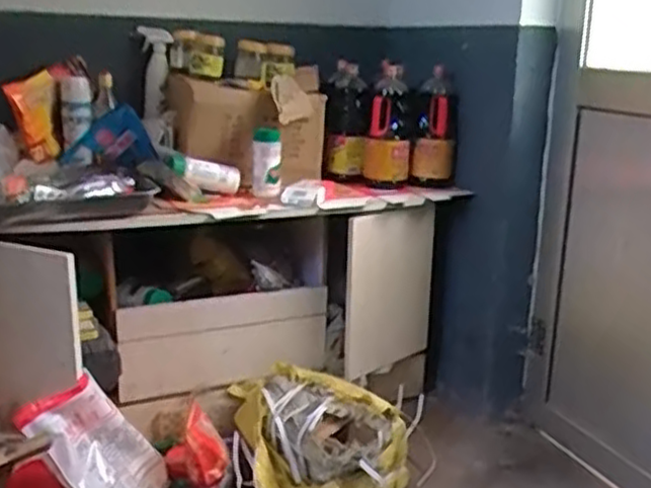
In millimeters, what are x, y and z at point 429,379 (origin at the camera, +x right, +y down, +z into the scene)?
(261, 339, 1841)

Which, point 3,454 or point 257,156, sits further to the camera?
point 257,156

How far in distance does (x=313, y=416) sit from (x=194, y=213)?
451 millimetres

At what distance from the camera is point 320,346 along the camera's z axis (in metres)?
1.726

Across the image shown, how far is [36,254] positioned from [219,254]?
0.414 m

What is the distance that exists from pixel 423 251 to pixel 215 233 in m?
0.503

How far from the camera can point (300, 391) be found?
1.531 m

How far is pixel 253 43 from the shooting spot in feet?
5.702

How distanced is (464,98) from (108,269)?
87.7 centimetres

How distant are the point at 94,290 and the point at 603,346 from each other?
109.1cm

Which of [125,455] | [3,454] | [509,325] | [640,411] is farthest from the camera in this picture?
[509,325]

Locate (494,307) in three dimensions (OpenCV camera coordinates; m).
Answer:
(0.401, 0.150, 1.737)

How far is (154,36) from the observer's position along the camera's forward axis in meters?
1.796

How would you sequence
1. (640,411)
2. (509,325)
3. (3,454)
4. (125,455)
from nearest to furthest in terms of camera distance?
(3,454) → (125,455) → (640,411) → (509,325)

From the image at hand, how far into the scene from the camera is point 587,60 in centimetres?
149.8

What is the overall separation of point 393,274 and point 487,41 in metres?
0.567

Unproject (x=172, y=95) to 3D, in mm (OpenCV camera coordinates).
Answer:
(-365, -355, 1780)

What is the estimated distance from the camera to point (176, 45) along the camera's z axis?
68.77 inches

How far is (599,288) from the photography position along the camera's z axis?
1.572m

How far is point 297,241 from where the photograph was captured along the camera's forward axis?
1.633 meters

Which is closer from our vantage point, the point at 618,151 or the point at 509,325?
the point at 618,151

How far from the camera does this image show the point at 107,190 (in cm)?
143.9
